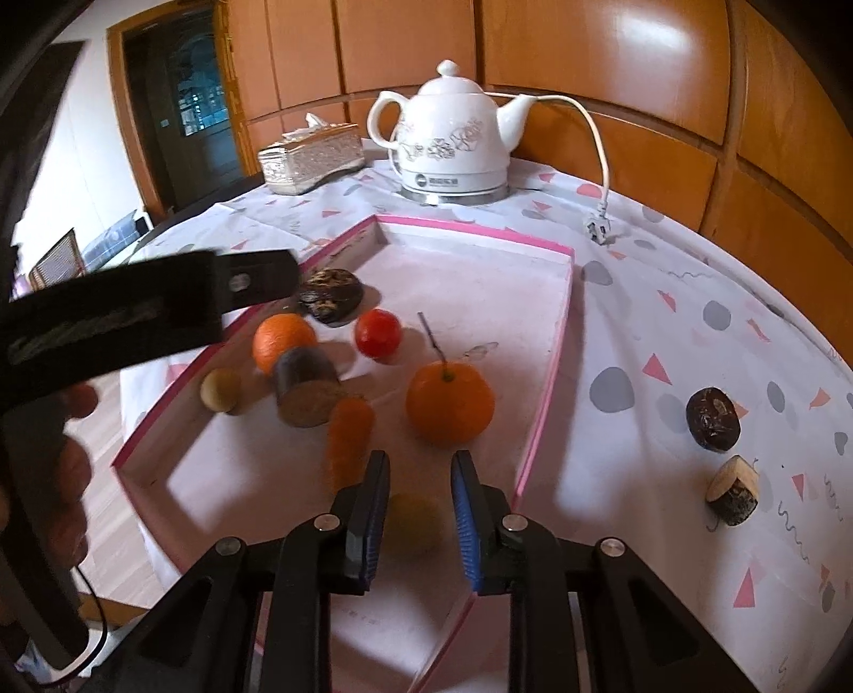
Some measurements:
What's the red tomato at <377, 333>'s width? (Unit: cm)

~2.9 cm

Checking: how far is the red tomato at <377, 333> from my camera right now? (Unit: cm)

~18.1 cm

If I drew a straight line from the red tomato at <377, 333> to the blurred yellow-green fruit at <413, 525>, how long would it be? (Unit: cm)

~10.6 cm

